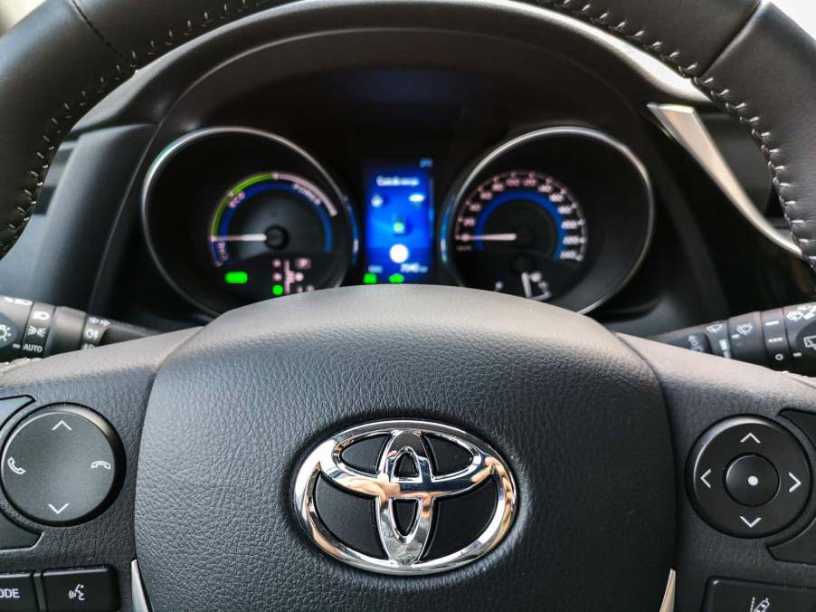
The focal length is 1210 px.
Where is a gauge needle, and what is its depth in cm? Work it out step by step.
Location: (489, 237)
Edge pixels: (459, 237), (517, 237)
Apparent size = 517 - 459 = 58 px
Real size ≈ 3.4 cm
Depth = focal length · real size / apparent size = 1210 · 3.4 / 58 = 70.9 cm
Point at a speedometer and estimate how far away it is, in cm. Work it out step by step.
Location: (550, 219)
Edge pixels: (440, 241), (651, 197)
Apparent size = √((651 - 440)² + (241 - 197)²) = 216 px
Real size ≈ 12.1 cm
Depth = focal length · real size / apparent size = 1210 · 12.1 / 216 = 67.8 cm
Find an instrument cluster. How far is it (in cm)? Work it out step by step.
Location: (395, 217)
Edge pixels: (142, 217), (652, 217)
Apparent size = 652 - 142 = 510 px
Real size ≈ 28.3 cm
Depth = focal length · real size / apparent size = 1210 · 28.3 / 510 = 67.1 cm
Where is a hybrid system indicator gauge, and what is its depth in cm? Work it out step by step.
Location: (279, 237)
Edge pixels: (209, 234), (354, 241)
Apparent size = √((354 - 209)² + (241 - 234)²) = 145 px
Real size ≈ 8.1 cm
Depth = focal length · real size / apparent size = 1210 · 8.1 / 145 = 67.6 cm
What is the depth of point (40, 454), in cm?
37.6
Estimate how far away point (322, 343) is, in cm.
37.6
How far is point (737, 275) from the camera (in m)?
0.585
